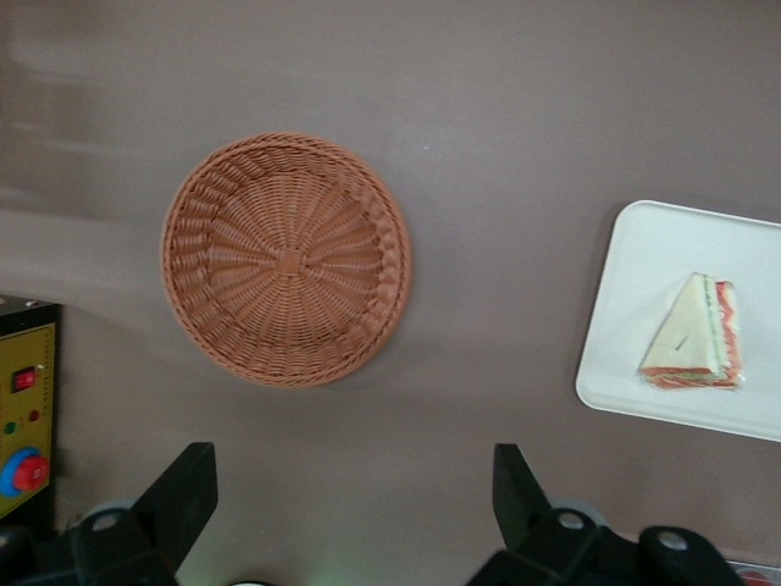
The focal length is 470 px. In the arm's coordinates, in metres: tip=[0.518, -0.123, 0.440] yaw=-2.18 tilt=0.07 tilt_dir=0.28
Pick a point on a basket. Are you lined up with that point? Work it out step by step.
Basket: at (288, 271)
Going straight down, the gripper lands at: (398, 303)
Error right in the image ≈ -0.137 m
Error up in the image ≈ 0.036 m
Image right, in the arm's axes = (cos(yaw), sin(yaw)) = (cos(-2.18), sin(-2.18)) = (-0.572, -0.820)
Image up, in the arm's axes = (-sin(yaw), cos(yaw)) = (0.820, -0.572)
Move = error right · image right + error up · image up = -0.137 · (-0.572, -0.820) + 0.036 · (0.820, -0.572) = (0.108, 0.092) m
New position = tip + move = (0.518, -0.123) + (0.108, 0.092) = (0.626, -0.031) m
Length of the move = √(0.108² + 0.092²) = 0.142 m
Lined up (within 0.02 m)? 0.142 ≥ 0.02, so no
